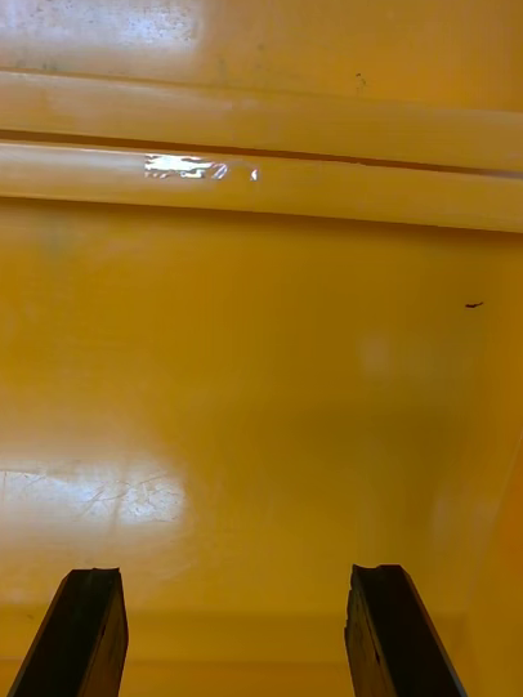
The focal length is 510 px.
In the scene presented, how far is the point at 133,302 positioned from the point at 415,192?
4.87 inches

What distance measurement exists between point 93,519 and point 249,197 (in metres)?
0.191

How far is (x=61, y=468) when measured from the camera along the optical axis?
0.243 m

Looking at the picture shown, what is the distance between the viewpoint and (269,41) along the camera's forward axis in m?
0.183

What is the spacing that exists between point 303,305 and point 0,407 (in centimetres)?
14.6

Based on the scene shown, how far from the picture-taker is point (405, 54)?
0.618 feet

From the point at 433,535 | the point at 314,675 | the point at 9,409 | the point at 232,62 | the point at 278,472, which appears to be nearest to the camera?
the point at 232,62

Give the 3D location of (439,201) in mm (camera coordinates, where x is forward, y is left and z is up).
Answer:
(145, -51, 42)

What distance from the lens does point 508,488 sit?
265 mm

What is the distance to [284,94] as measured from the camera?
0.442ft

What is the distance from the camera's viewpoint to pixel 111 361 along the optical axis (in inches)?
8.83

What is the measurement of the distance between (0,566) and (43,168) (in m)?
0.222

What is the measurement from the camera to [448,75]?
0.629ft

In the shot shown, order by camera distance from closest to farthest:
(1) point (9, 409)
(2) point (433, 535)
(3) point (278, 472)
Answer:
(1) point (9, 409), (3) point (278, 472), (2) point (433, 535)

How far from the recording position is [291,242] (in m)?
0.211

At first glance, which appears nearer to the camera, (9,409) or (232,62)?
(232,62)

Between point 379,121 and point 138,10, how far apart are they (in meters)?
0.104

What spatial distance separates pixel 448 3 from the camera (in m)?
0.183

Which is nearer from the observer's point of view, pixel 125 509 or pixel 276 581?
pixel 125 509

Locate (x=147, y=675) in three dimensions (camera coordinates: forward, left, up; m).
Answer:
(0.287, 0.066, -0.188)

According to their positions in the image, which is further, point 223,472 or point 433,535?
point 433,535

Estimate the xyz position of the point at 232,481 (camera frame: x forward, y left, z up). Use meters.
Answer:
(0.252, 0.015, -0.066)

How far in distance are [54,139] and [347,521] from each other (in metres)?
0.222
